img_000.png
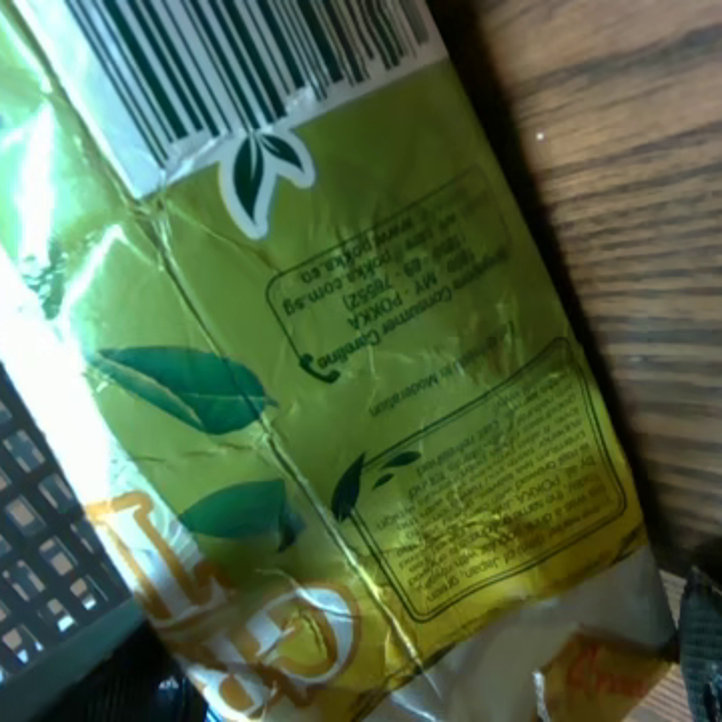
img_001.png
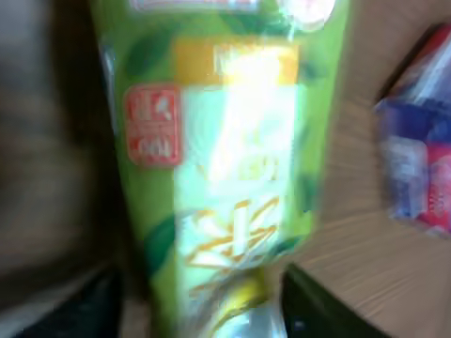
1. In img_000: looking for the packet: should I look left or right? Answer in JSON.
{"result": "left"}
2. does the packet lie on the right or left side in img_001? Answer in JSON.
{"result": "right"}
